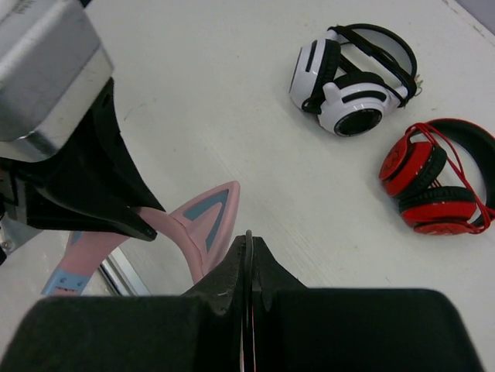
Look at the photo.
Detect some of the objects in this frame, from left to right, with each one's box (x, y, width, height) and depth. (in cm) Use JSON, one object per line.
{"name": "white black headphones", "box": [289, 24, 128, 112], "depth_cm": 38.6}
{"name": "red black headphones", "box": [379, 119, 116, 116], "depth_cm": 37.7}

